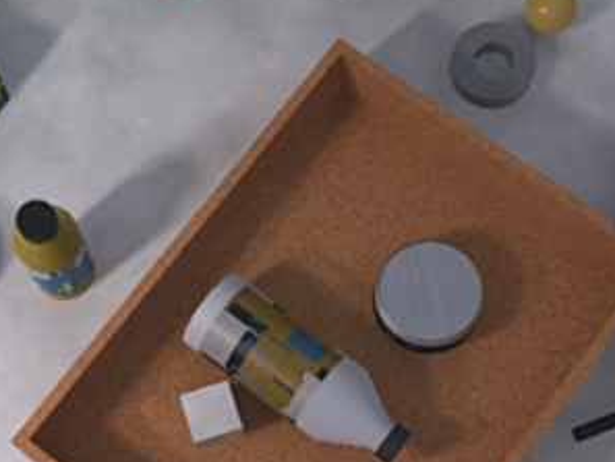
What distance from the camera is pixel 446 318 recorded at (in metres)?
1.07

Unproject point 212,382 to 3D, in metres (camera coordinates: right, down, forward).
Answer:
(-0.074, 0.118, 1.085)

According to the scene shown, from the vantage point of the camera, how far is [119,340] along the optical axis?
104.7cm

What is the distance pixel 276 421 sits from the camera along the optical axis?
1075 millimetres

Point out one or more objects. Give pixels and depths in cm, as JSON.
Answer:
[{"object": "ball", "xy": [551, 7], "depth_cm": 114.5}, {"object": "bottle", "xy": [52, 249], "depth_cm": 101.1}]

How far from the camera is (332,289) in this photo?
1.11 meters

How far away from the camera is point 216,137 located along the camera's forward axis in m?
1.15

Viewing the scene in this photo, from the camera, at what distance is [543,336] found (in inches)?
43.25

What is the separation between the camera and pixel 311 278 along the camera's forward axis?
1112 millimetres

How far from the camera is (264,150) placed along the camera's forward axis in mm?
1072
